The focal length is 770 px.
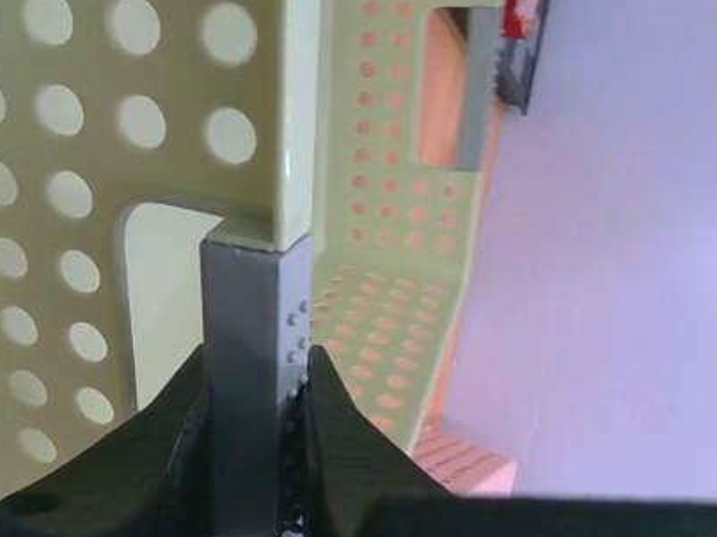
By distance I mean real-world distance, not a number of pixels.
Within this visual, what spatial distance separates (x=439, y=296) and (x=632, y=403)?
0.385 metres

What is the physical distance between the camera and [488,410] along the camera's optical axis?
730 mm

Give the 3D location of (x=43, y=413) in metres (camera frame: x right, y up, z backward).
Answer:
(-0.064, -0.029, -0.149)

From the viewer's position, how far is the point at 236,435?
0.118 meters

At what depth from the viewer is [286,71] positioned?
0.100 meters

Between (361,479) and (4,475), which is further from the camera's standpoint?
(4,475)

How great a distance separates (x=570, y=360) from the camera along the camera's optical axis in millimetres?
712

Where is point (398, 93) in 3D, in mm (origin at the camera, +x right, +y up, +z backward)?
(18, 80, -349)

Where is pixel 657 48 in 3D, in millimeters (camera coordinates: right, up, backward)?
(271, 201, -717)

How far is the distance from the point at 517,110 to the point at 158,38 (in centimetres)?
68.1

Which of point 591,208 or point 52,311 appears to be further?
point 591,208

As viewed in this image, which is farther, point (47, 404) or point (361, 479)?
point (47, 404)

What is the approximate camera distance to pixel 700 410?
67.4cm

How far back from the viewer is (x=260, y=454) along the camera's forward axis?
0.118 metres

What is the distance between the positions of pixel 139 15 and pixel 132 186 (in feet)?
0.088

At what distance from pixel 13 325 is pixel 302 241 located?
6.8cm

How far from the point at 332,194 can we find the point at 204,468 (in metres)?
0.284

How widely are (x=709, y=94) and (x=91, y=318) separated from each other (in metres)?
0.687

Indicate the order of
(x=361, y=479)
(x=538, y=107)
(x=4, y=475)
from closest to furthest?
(x=361, y=479), (x=4, y=475), (x=538, y=107)

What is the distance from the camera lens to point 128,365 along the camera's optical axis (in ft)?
0.452

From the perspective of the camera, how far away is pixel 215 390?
0.378ft

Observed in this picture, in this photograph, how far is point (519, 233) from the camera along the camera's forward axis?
740 millimetres

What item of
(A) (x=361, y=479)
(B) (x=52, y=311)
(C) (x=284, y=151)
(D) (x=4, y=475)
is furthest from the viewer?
(D) (x=4, y=475)
